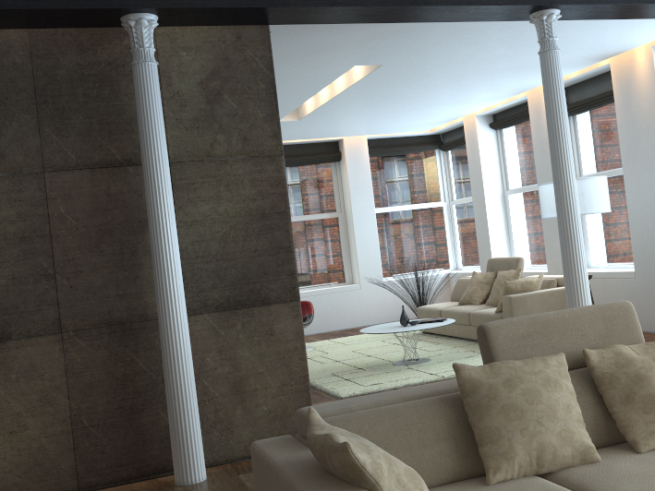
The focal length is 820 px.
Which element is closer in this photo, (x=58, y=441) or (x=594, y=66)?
(x=58, y=441)

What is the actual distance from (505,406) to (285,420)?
2.66 meters

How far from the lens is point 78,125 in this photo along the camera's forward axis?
5.24m

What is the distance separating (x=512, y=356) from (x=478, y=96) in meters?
7.23

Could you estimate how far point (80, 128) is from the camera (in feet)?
17.2

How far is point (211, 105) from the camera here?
18.0 ft

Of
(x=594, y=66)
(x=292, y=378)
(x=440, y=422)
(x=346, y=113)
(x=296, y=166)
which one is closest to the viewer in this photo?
(x=440, y=422)

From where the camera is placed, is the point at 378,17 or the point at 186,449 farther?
the point at 378,17

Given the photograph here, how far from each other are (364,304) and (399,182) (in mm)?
2172

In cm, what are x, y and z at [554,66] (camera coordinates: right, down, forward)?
(168, -132, 596)

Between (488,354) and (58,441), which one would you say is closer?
(488,354)

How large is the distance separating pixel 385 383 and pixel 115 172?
3.44 meters

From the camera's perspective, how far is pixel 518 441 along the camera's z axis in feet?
10.2

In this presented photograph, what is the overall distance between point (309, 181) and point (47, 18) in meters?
8.30

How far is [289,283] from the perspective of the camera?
18.4ft

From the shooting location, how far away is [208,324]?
5436 millimetres

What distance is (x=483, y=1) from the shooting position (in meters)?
5.65

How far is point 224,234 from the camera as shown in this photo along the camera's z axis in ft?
18.0

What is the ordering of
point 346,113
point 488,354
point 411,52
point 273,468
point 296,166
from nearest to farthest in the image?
point 273,468, point 488,354, point 411,52, point 346,113, point 296,166

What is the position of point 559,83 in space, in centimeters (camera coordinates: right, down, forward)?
(171, -120, 596)

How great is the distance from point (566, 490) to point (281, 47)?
4672 millimetres

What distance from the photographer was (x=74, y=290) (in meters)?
5.20

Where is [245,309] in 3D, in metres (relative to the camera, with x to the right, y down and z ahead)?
(-0.55, 0.43, 5.51)
